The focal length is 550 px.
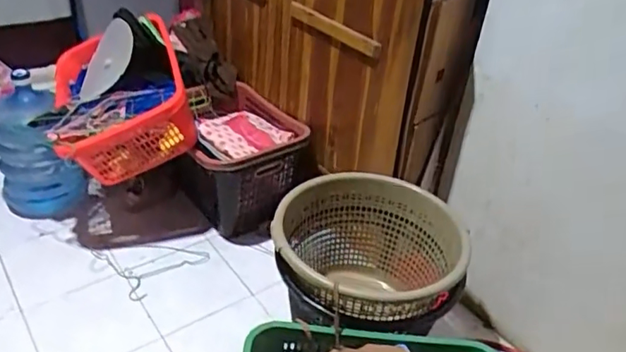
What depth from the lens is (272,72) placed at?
2.573 m

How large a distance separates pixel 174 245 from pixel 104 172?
1.190ft

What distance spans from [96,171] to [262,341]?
932 mm

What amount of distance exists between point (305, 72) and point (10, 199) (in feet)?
4.240

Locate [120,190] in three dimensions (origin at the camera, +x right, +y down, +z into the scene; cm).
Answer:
(-81.5, 6.3, 232.4)

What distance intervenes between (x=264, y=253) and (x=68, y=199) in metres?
0.849

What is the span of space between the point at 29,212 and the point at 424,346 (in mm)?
1676

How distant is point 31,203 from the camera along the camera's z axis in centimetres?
217.2

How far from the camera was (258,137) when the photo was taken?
7.069ft

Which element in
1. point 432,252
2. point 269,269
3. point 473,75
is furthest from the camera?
point 269,269

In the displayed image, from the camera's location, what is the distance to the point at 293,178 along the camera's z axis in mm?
2119

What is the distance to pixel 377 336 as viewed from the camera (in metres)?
1.284

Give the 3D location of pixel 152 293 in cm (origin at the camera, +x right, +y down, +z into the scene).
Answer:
(-51.7, 37.6, 176.7)

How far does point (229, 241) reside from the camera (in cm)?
209.2

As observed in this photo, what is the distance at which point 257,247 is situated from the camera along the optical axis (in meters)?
2.026

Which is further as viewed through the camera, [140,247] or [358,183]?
[140,247]

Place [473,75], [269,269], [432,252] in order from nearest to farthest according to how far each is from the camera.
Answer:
[473,75] < [432,252] < [269,269]

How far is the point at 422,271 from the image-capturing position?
168.6 centimetres

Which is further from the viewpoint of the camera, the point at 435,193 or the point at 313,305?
the point at 435,193

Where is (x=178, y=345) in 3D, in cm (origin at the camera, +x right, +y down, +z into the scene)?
(-39.5, 49.7, 161.6)

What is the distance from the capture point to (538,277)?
5.596 ft

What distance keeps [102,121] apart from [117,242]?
0.439 m
